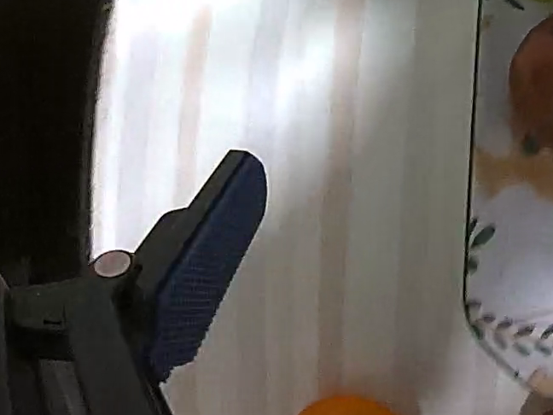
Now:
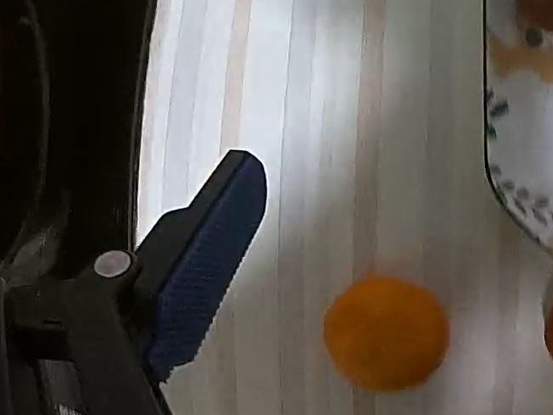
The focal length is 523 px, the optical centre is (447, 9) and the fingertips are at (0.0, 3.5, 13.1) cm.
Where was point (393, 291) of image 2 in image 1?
[358, 410]
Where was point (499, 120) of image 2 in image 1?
[482, 248]
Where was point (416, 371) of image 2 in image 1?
out of view
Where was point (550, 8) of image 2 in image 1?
[552, 132]
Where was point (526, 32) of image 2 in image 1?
[521, 139]
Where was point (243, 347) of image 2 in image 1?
out of view
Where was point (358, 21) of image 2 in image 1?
[326, 99]
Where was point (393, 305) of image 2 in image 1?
out of view
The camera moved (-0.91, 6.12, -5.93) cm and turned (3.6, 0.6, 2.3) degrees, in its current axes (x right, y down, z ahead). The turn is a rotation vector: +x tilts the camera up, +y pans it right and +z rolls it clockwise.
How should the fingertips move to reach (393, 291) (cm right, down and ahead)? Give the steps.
In image 1: (358, 410)
Lens distortion: too large to triangulate
Estimated depth ≈ 23.0 cm
Right of the camera ≈ -2.6 cm
Down from the camera ≈ 13.9 cm
From the fingertips = (right, down, depth) - fingertips = (-2.6, 13.9, 23.0) - (0.0, 3.5, 13.1) = (-2.6, 10.4, 9.9) cm
Between the fingers? no
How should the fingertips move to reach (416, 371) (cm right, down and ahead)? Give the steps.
In image 1: out of view, so can't triangulate
Estimated depth ≈ 21.1 cm
Right of the camera ≈ -1.5 cm
Down from the camera ≈ 17.6 cm
From the fingertips = (right, down, depth) - fingertips = (-1.5, 17.6, 21.1) - (0.0, 3.5, 13.1) = (-1.5, 14.1, 8.0) cm
Between the fingers? no
